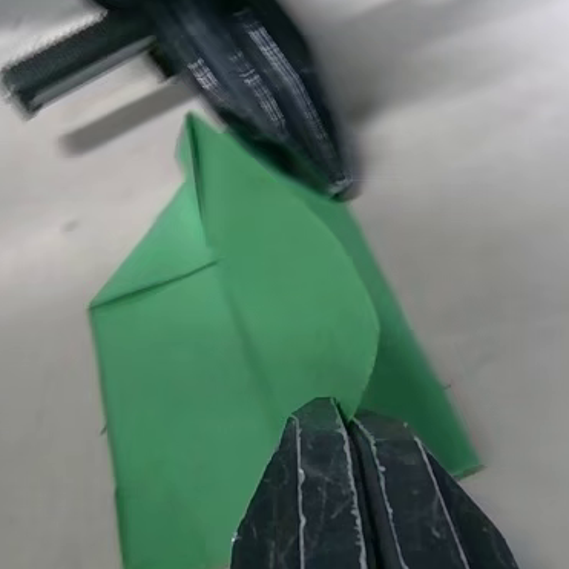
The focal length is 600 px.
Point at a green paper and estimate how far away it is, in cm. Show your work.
Pixel: (250, 309)
Edges: (101, 381), (380, 274)
Size in pixels = sqrt((380 - 101)**2 + (381 - 274)**2) = 299 px
Physical size ~ 6.6 cm
Depth = focal length * physical size / size in pixels = 600 * 6.6 / 299 = 13.2 cm
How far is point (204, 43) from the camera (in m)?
0.157
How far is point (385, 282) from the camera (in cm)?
12.8
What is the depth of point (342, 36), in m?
0.174
